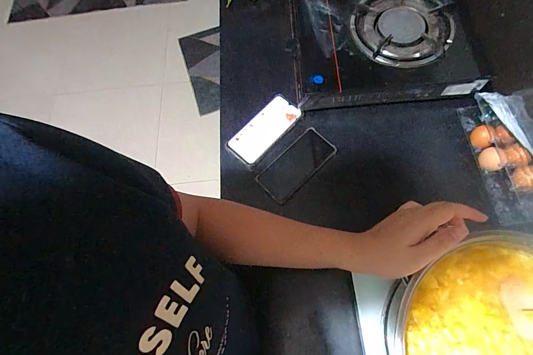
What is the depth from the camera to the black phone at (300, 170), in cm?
60.0
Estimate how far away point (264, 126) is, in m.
0.62
